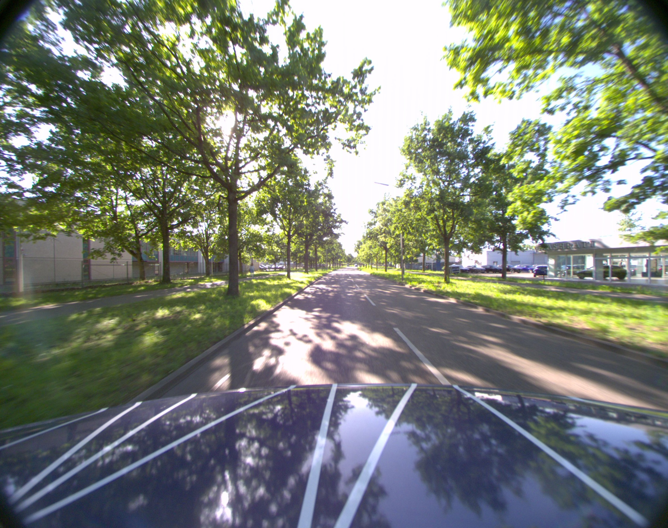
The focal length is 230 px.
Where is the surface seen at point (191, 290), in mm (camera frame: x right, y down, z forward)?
(-8647, 1413, 14146)

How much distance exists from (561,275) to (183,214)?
1685 inches

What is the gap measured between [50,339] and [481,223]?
66.1ft

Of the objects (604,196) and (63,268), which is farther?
(63,268)

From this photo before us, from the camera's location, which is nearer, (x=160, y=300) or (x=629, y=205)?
(x=629, y=205)

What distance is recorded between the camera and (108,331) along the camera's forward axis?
574cm

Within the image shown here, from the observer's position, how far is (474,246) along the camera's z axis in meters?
17.6

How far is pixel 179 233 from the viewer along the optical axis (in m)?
21.2

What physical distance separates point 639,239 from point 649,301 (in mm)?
4494

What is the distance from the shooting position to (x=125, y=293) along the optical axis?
12.5 m

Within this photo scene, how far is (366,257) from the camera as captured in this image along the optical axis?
6198 centimetres

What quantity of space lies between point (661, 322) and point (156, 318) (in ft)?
44.7

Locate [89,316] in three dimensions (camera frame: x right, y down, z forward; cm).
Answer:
(-735, 150, 700)

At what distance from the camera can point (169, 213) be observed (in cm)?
1717

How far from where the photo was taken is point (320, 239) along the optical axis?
35406mm

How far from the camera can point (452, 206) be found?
43.7 ft

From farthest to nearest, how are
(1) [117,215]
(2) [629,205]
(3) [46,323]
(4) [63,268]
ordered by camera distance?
(4) [63,268]
(1) [117,215]
(2) [629,205]
(3) [46,323]

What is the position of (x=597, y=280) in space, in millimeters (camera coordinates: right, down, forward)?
(28014, 1437, 25050)

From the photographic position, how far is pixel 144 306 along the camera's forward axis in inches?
350

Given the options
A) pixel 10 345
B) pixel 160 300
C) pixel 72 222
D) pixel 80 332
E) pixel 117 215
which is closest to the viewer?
pixel 10 345

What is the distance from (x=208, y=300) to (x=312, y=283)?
406 inches

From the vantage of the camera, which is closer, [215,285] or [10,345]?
[10,345]

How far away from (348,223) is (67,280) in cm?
3342
